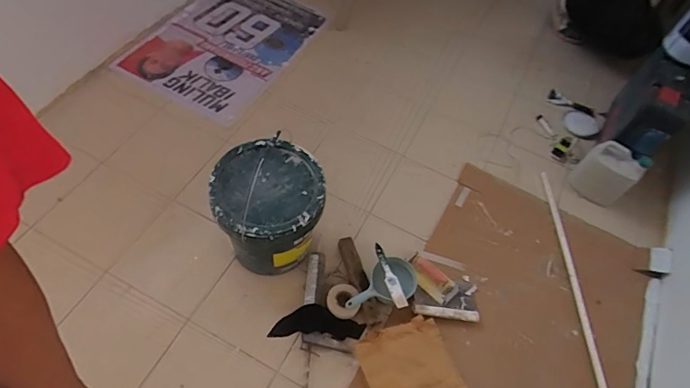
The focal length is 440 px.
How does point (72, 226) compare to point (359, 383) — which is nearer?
point (359, 383)

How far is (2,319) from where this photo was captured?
351 millimetres

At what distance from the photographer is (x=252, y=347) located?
51.95 inches

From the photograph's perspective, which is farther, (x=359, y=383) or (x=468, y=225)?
(x=468, y=225)

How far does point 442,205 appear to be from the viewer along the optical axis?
67.73 inches

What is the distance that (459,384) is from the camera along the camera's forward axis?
1.285 meters

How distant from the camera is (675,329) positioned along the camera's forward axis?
1.392m

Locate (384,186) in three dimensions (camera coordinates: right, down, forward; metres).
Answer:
(0.166, -0.032, 1.848)

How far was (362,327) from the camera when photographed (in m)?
1.346

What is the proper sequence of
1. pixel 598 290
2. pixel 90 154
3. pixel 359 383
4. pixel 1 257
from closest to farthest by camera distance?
pixel 1 257 → pixel 359 383 → pixel 598 290 → pixel 90 154

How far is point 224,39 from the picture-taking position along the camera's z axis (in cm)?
218.4

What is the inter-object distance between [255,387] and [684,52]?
5.928 ft

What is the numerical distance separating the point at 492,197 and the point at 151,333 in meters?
1.284

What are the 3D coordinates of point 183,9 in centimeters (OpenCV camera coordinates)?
(-86.6, -99.2, 236.9)

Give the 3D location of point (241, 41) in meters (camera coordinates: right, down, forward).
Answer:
(-0.517, -0.762, 2.197)

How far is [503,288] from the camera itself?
4.886 ft

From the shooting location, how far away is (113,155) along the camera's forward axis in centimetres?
175.1

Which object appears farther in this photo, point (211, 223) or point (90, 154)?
point (90, 154)

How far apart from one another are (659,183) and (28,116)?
5.948ft

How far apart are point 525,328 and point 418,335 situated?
1.228 feet

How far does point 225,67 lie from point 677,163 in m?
1.838

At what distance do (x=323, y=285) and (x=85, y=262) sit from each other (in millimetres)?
773

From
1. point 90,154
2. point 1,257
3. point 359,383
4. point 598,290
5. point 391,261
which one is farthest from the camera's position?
point 90,154
